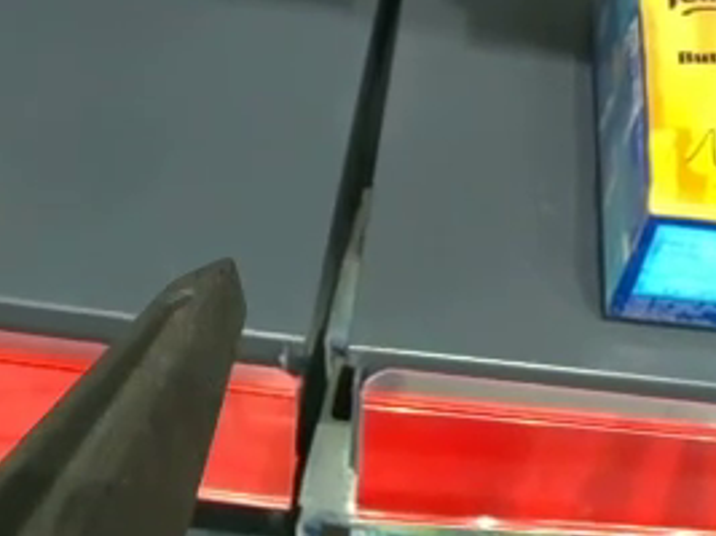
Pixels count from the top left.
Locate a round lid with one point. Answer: no round lid in view
